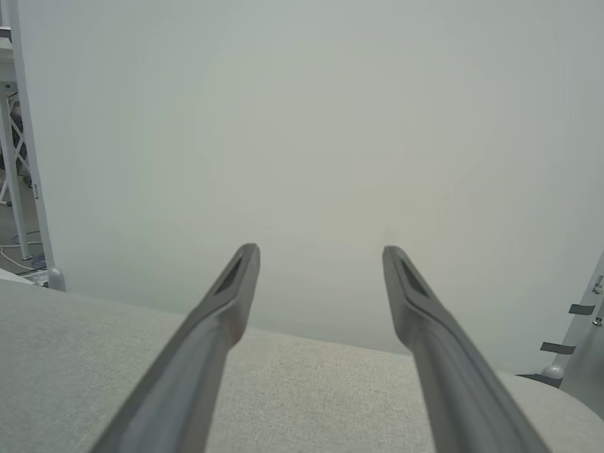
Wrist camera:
[INFO] the white partition panel at 317,126 depth value: 555 millimeters.
[INFO] the white partition panel at 317,126 distance from the spot at pixel 270,387: 421 millimeters.
[INFO] the spot at pixel 51,433 depth from viewpoint: 263 millimeters.
